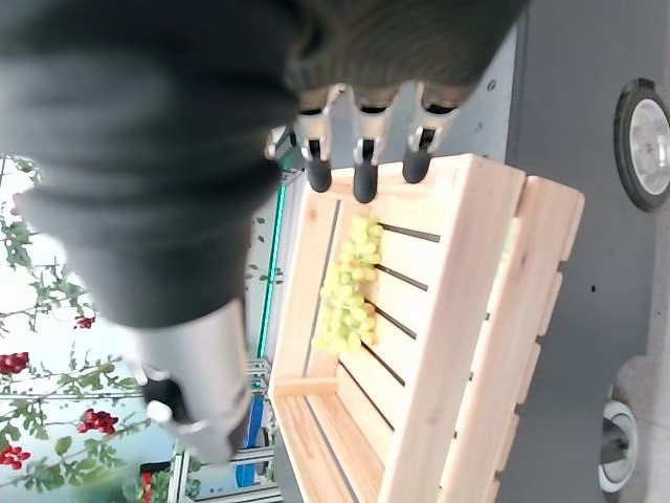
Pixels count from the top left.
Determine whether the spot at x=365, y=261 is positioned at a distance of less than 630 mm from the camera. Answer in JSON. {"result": true}
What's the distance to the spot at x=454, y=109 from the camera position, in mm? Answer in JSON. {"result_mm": 113}
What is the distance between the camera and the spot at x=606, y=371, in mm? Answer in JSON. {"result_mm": 395}
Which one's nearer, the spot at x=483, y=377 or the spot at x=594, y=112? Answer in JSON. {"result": "spot at x=483, y=377"}
